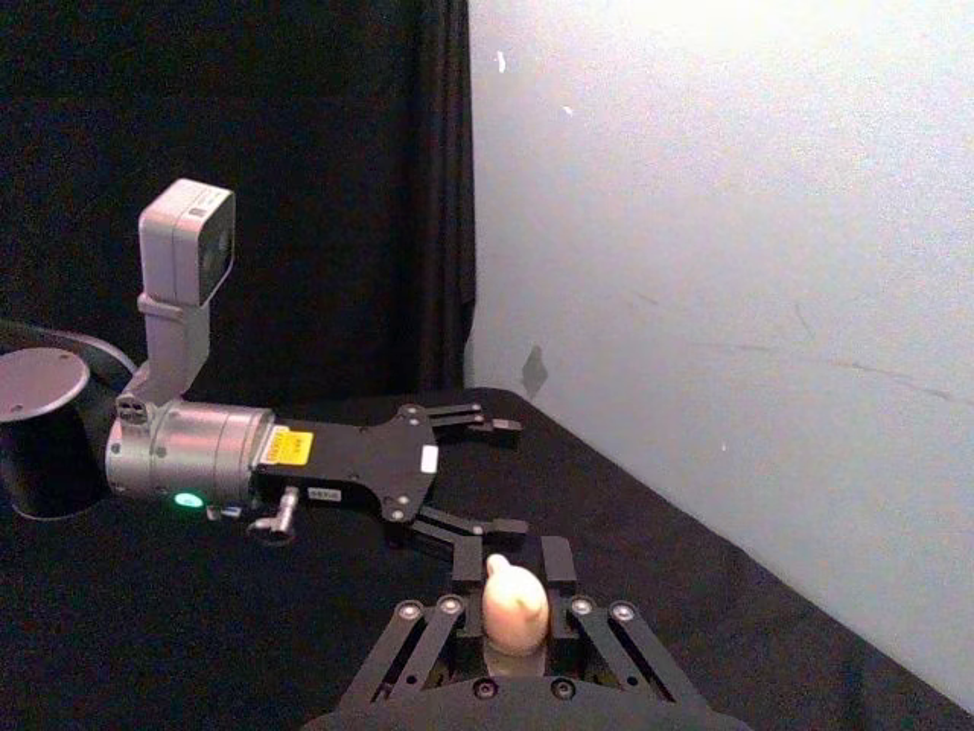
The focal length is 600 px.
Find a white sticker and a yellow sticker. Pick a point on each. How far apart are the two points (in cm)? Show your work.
White sticker: at (431, 453), depth ~ 34.3 cm
Yellow sticker: at (289, 448), depth ~ 33.4 cm
Difference across the image ~ 7.8 cm
Depth difference = 34.3 - 33.4 = 0.9 cm
Straight-line distance = sqrt(difference across the image**2 + depth difference**2) = sqrt(7.8**2 + 0.9**2) = 7.9 cm
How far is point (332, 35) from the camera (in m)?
0.839
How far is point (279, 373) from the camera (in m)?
0.936
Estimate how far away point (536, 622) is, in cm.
13.6
